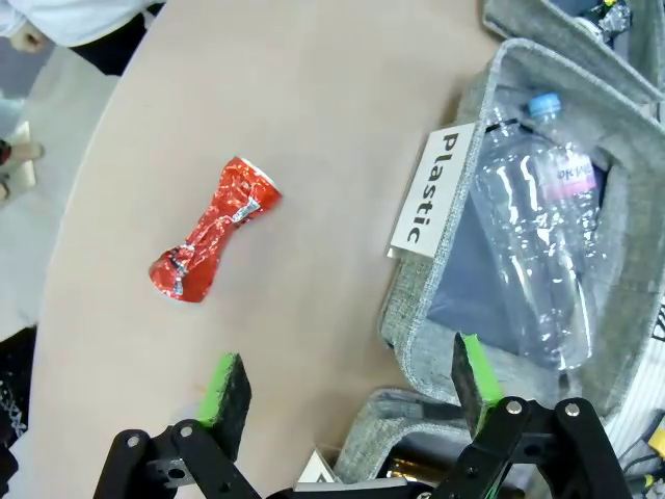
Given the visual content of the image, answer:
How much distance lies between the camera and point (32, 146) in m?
1.07

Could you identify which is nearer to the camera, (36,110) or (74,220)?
(74,220)

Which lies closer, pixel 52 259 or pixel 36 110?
pixel 52 259

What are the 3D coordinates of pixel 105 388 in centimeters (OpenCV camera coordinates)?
(-22.6, 13.2, 31.0)

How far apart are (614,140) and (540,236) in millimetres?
147

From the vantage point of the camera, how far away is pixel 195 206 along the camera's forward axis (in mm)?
319

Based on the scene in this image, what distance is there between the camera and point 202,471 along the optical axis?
77 mm

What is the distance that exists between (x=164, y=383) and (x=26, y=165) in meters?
1.35

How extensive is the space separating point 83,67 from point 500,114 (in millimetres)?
1468

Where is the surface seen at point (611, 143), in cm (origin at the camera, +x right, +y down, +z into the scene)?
(30.4, -12.2, 31.9)

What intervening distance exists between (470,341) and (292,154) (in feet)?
0.80

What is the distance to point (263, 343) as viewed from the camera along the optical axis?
32.4 cm

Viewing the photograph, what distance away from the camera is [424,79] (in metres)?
0.33

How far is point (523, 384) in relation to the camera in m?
0.29

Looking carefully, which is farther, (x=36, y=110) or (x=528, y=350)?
(x=36, y=110)

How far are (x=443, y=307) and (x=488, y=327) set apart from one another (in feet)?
0.18

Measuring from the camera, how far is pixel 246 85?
1.055 feet

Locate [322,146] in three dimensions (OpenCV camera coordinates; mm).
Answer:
(-9, -98, 327)

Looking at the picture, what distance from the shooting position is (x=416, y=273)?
0.28 m

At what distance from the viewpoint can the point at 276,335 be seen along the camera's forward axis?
12.80 inches

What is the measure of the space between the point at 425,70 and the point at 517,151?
122 mm
